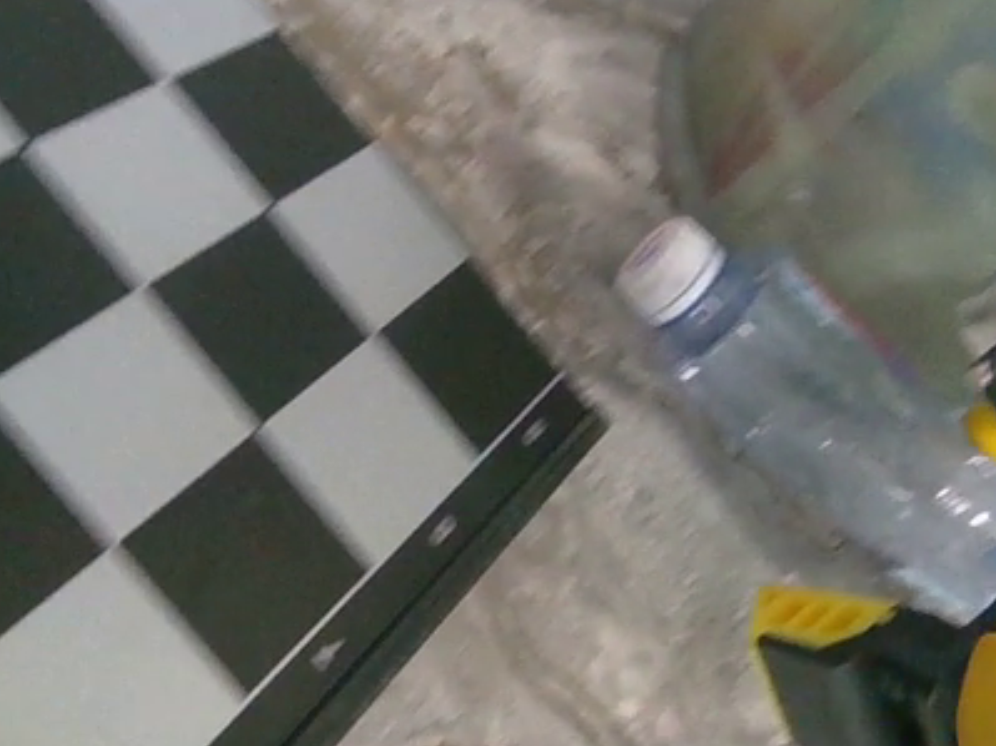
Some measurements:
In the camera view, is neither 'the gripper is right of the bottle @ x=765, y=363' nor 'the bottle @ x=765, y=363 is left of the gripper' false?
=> no
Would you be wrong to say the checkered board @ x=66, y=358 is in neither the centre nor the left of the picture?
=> yes
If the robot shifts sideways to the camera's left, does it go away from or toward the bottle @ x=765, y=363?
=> away from
